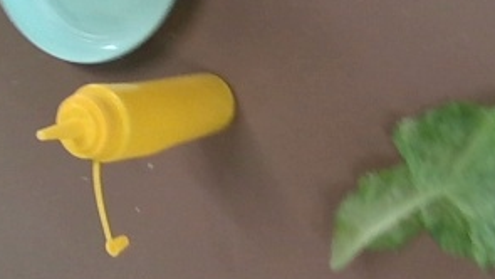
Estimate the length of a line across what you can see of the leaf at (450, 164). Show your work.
Real size ≈ 10.4 cm
Edge pixels: (450, 105), (450, 252)
Size in the image = 252 − 105 = 147 px
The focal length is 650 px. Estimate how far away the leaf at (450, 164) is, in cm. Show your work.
Distance = focal length × real size / size in the image = 650 × 10.4 / 147 = 46.0 cm
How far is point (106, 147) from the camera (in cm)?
38.0
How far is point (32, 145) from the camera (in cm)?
59.4
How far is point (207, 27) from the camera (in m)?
0.506
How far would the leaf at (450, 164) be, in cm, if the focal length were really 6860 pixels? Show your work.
Distance = focal length × real size / size in the image = 6860 × 10.4 / 147 = 485.3 cm
